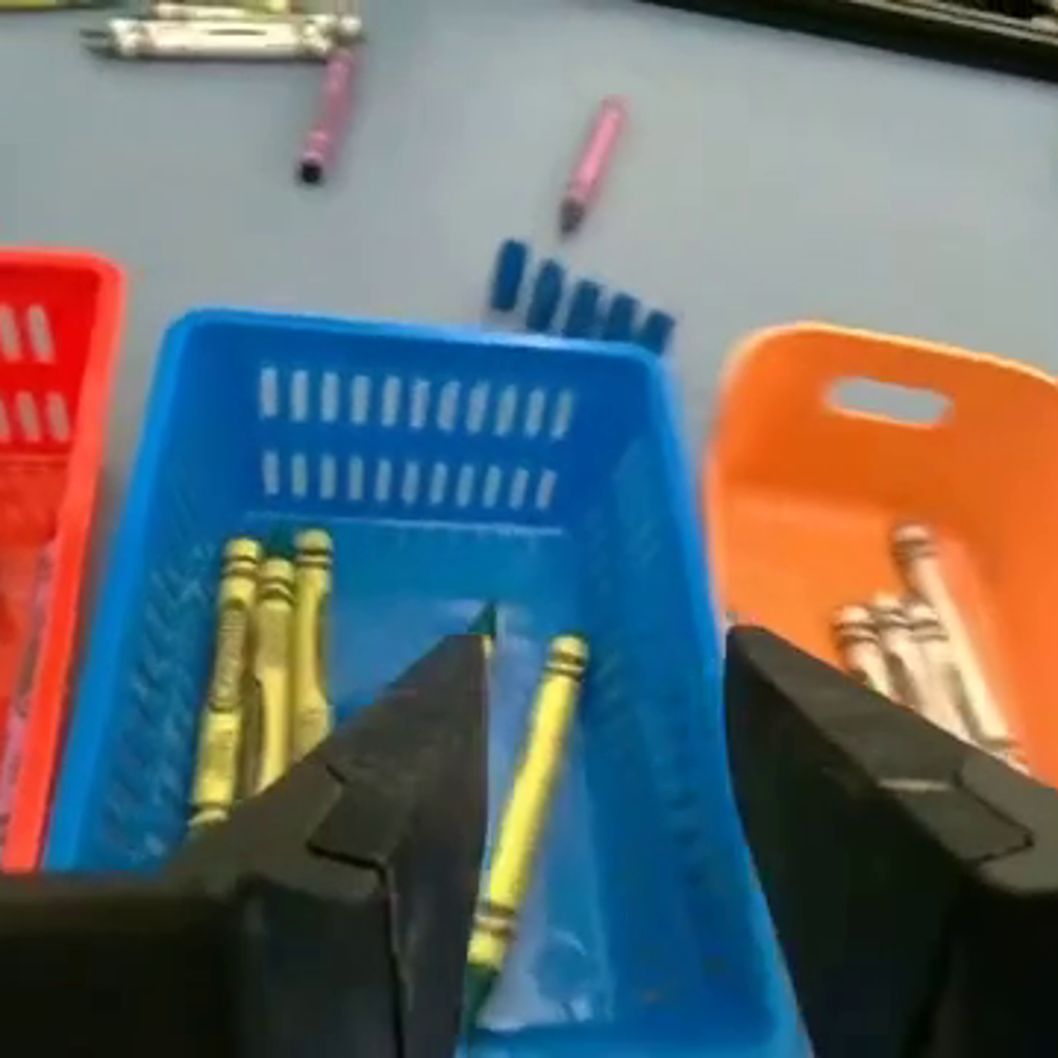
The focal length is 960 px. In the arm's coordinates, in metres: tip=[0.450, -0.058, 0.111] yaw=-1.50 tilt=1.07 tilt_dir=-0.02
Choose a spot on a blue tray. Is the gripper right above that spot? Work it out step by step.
Blue tray: pixel (427, 615)
Spot straight below the gripper: (472, 967)
Offset right in the image ≈ -0.014 m
Offset up in the image ≈ 0.080 m
Image right, in the arm's axes = (cos(yaw), sin(yaw)) = (cos(-1.50), sin(-1.50)) = (0.071, -0.997)
Image up, in the arm's axes = (-sin(yaw), cos(yaw)) = (0.997, 0.071)
Move = offset right × image right + offset up × image up = -0.014 × (0.071, -0.997) + 0.080 × (0.997, 0.071) = (0.079, 0.020) m
Goal = tip + move = (0.450, -0.058) + (0.079, 0.020) = (0.529, -0.038) m
Distance to move = √(0.079² + 0.020²) = 0.081 m
Lined up (within 0.02 m)? 0.081 ≥ 0.02, so no
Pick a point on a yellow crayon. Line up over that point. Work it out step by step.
Yellow crayon: pixel (530, 771)
Spot straight below the gripper: (472, 967)
Offset right in the image ≈ 0.011 m
Offset up in the image ≈ 0.039 m
Image right, in the arm's axes = (cos(yaw), sin(yaw)) = (cos(-1.50), sin(-1.50)) = (0.071, -0.997)
Image up, in the arm's axes = (-sin(yaw), cos(yaw)) = (0.997, 0.071)
Move = offset right × image right + offset up × image up = 0.011 × (0.071, -0.997) + 0.039 × (0.997, 0.071) = (0.040, -0.008) m
Goal = tip + move = (0.450, -0.058) + (0.040, -0.008) = (0.490, -0.066) m
Distance to move = √(0.040² + (-0.008)²) = 0.041 m
Lined up to begin with (within 0.02 m)? 0.041 ≥ 0.02, so no
